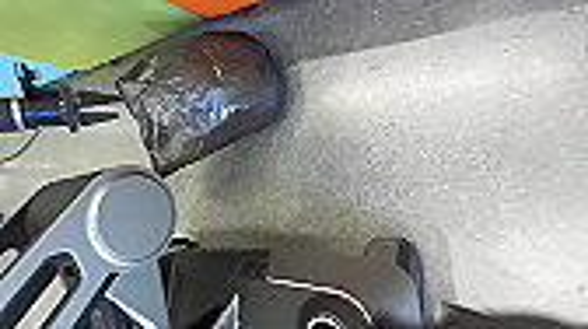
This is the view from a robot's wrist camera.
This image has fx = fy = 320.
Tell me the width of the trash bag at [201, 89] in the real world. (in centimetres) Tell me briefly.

The estimated width of the trash bag at [201, 89] is 28 centimetres.

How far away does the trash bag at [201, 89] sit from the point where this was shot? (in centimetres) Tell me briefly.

The distance from the camera to the trash bag at [201, 89] is 60 centimetres.

